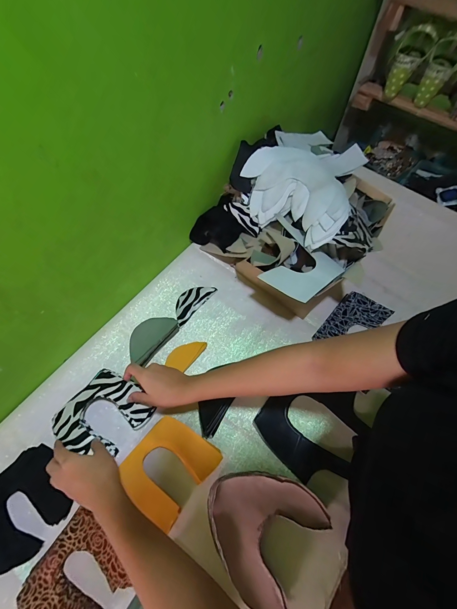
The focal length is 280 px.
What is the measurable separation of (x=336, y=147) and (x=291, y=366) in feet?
3.624

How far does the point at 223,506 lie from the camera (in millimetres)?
449

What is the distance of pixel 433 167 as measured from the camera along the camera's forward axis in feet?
3.124

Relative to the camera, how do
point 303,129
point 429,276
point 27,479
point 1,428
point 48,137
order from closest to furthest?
point 48,137 → point 27,479 → point 1,428 → point 429,276 → point 303,129

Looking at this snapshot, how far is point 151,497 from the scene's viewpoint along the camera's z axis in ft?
1.490

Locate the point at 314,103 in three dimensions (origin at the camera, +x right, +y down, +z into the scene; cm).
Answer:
(34.3, -79.9, 111.6)

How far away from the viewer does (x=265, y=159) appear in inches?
24.46

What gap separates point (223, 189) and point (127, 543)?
0.647 m

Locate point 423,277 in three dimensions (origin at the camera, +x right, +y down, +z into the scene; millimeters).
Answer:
(480, -66, 690)

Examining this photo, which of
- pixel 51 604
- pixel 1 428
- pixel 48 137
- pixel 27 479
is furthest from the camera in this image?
pixel 1 428

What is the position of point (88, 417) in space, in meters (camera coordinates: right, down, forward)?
(-0.262, 0.212, 0.525)

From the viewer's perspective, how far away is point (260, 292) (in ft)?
2.088

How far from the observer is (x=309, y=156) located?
25.26 inches

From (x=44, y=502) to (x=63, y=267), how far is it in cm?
37.8

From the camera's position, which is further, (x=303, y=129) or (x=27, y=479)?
(x=303, y=129)

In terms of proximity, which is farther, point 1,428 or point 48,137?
point 1,428

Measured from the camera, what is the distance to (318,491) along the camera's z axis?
1.570 ft

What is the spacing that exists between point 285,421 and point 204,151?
555mm

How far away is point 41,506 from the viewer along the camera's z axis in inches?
17.59

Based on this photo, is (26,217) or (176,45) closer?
(26,217)

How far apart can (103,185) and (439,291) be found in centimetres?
75.8

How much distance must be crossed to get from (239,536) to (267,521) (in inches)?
1.90

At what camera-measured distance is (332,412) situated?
1.755 ft
